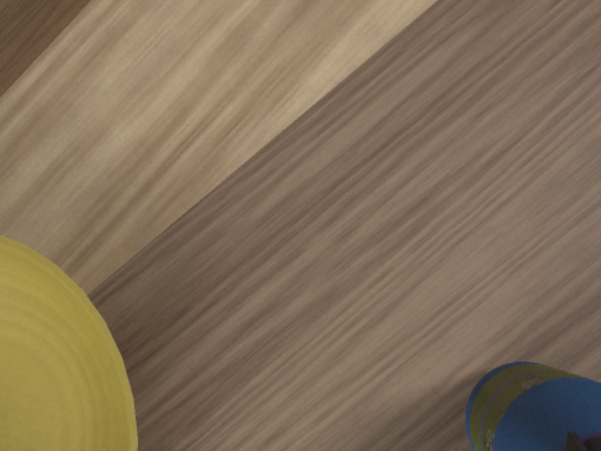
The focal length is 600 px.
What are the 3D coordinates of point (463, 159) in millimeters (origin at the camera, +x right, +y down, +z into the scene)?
(74, -30, 274)

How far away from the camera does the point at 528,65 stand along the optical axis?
0.907 feet

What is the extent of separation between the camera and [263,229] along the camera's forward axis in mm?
283

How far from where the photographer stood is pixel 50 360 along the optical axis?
28.3cm

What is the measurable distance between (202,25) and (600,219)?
0.21m

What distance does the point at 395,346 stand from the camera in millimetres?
266

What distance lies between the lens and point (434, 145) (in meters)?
0.28

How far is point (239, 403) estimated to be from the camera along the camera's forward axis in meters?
0.27

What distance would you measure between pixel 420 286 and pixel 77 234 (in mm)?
170

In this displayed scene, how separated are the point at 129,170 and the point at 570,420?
225 mm

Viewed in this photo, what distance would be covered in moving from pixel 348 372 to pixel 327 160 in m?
0.10

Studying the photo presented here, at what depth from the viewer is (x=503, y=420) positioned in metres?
0.19

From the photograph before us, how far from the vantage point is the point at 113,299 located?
288 mm

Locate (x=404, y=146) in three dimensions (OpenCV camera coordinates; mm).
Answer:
(48, -37, 279)

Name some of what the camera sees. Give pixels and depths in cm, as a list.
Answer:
- bottle [536, 426]: 17.3 cm
- bowl [15, 383]: 28.4 cm
